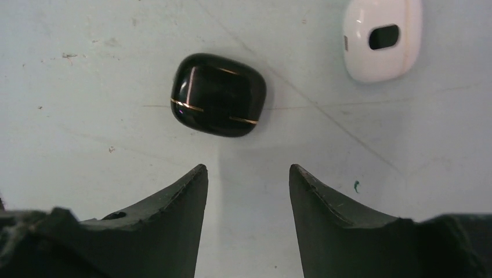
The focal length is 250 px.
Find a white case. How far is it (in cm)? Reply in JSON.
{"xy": [381, 37], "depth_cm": 13.9}
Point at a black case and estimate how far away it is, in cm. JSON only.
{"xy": [219, 95], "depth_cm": 13.7}
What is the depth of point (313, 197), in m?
0.093
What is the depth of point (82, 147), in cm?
15.7
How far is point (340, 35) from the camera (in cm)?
15.9
